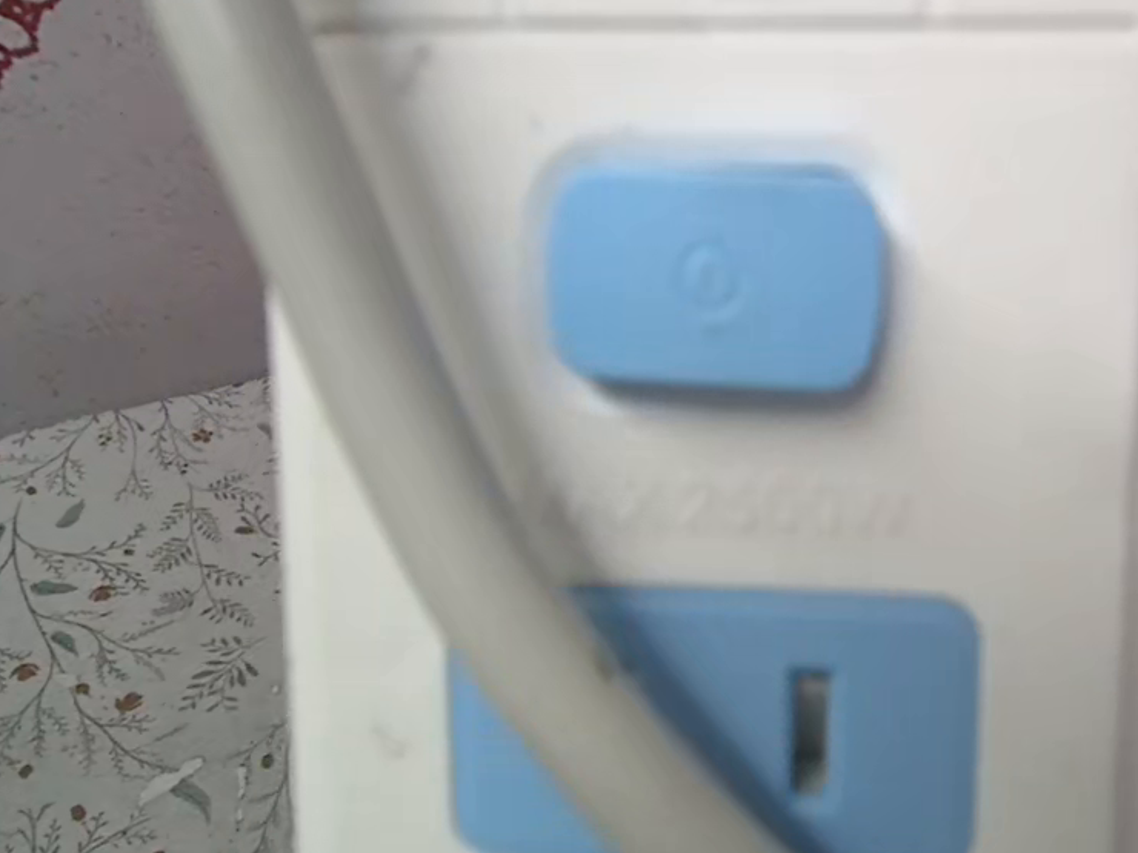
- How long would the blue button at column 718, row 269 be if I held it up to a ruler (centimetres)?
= 1.9
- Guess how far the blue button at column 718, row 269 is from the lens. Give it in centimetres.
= 5.9
